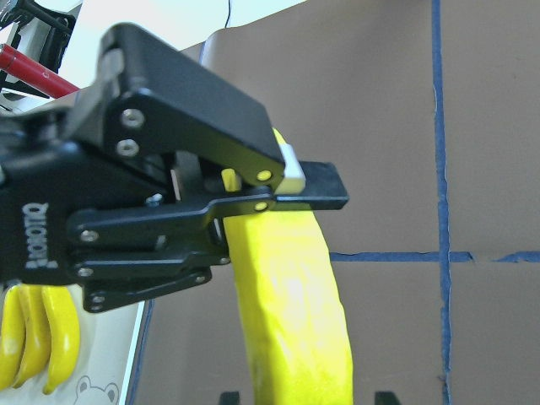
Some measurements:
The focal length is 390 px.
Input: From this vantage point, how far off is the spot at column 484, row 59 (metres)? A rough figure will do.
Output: 0.42
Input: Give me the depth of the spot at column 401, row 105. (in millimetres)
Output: 454
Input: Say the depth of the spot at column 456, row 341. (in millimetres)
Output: 348
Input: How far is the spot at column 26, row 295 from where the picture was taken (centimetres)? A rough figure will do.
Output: 68
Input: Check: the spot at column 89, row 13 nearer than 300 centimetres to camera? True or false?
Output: true
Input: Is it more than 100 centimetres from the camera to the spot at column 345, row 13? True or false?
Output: false
